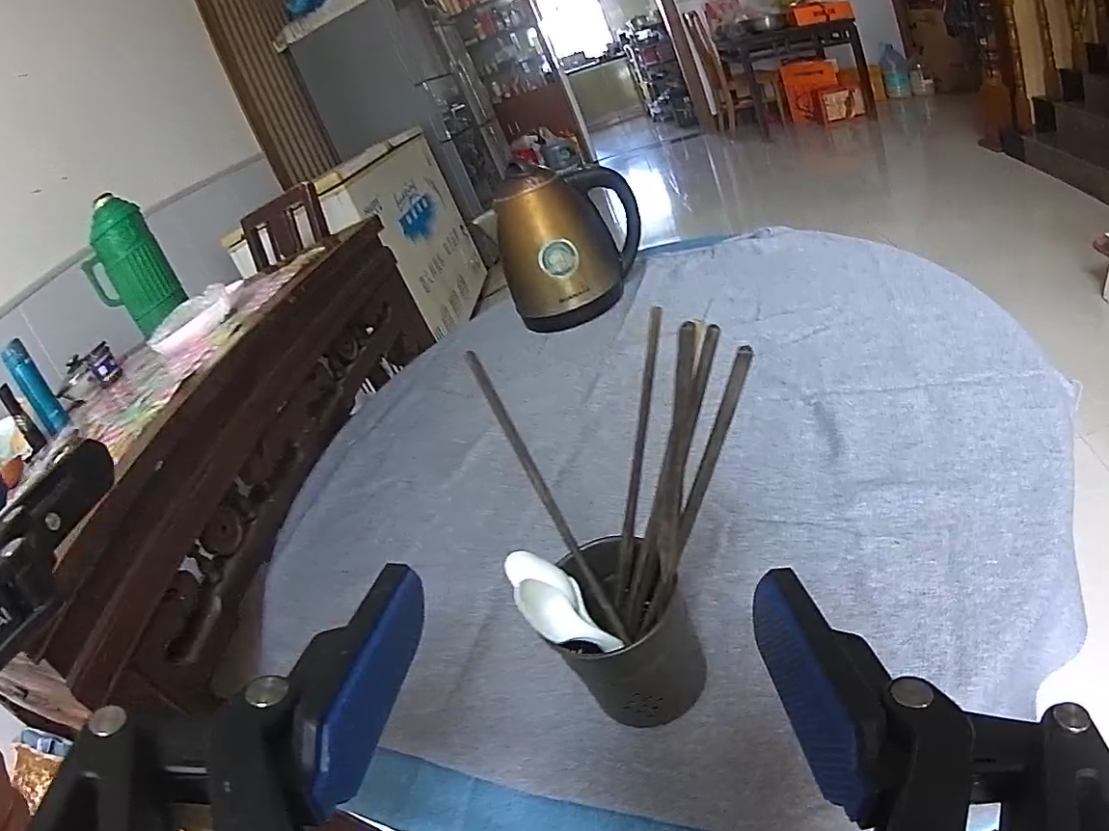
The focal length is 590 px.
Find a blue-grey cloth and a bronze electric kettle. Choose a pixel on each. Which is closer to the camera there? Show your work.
Blue-grey cloth: at (897, 460), depth ~ 43.2 cm
Bronze electric kettle: at (564, 273), depth ~ 78.3 cm
Depths: 43.2 < 78.3
Answer: blue-grey cloth
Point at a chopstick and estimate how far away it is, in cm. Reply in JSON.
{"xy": [591, 586], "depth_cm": 33.3}
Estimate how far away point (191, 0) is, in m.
1.757
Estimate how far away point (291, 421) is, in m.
0.767
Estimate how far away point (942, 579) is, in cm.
33.5
